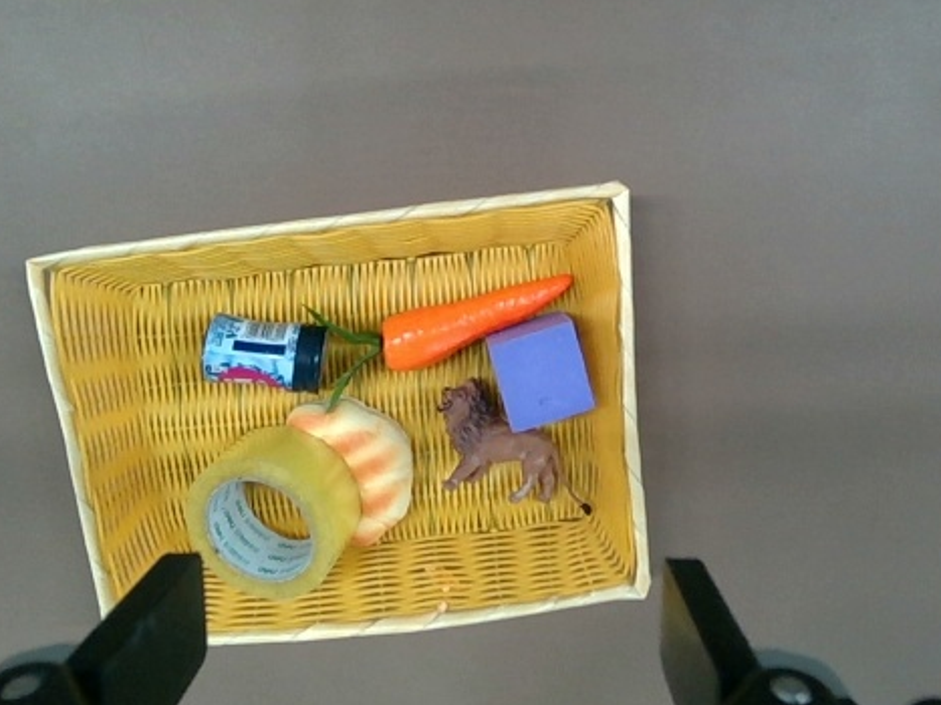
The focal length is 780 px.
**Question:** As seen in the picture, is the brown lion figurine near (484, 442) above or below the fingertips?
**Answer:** above

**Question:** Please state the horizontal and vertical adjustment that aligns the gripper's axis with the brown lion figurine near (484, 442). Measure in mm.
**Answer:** right 9; down 91

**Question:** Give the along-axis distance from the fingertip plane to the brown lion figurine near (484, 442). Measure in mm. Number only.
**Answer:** 381

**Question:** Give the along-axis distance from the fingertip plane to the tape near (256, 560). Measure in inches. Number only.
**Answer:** 14.6

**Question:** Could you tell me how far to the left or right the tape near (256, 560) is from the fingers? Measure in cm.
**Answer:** left 15.2

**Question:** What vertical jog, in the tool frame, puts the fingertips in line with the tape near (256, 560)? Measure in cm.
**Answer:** down 17.4

